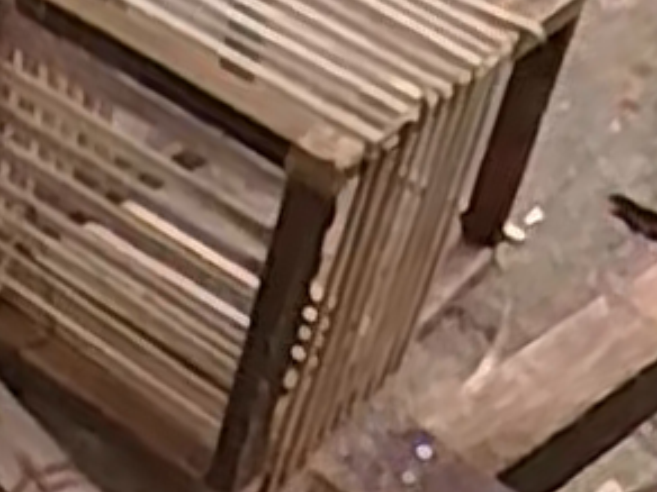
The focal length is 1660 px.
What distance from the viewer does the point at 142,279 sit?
1.169 meters

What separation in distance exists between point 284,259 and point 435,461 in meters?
0.338

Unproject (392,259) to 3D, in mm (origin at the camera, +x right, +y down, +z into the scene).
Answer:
(41, 9, 1121)

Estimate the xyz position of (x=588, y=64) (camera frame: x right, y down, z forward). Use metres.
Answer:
(0.244, -0.174, 1.644)

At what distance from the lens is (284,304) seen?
1023mm

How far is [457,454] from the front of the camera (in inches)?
26.94

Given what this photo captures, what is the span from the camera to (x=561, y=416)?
2.399 ft

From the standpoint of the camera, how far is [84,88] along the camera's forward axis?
1166mm

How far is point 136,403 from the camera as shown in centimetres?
113.7

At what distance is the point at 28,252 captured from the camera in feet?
3.825

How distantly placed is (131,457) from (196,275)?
13.9 cm

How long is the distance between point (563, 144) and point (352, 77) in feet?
1.804

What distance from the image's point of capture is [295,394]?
3.696 feet

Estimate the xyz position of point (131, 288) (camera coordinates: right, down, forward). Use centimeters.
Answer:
(-13.8, 3.0, 116.7)

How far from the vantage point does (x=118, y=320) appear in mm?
1155
